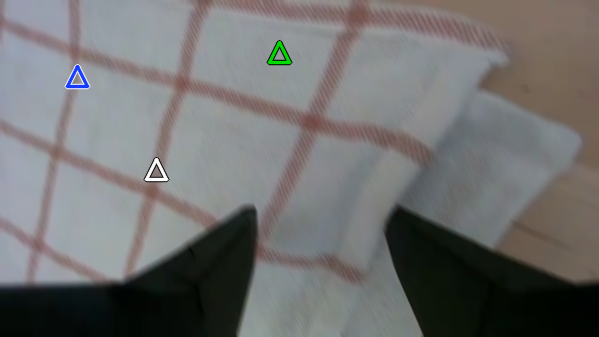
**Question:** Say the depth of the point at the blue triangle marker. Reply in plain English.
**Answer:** I'd say 159 mm.

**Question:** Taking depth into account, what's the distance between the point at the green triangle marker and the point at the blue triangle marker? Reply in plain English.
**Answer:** Roughly 113 mm in a straight line.

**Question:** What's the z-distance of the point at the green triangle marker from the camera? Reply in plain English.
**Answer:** 129 mm, roughly.

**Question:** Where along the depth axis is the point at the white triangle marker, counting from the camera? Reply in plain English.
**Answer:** Estimated at 147 mm.

